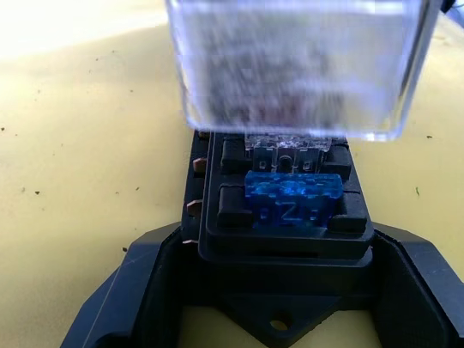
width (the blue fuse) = 1 cm
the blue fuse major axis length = 2 cm
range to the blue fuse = 7 cm
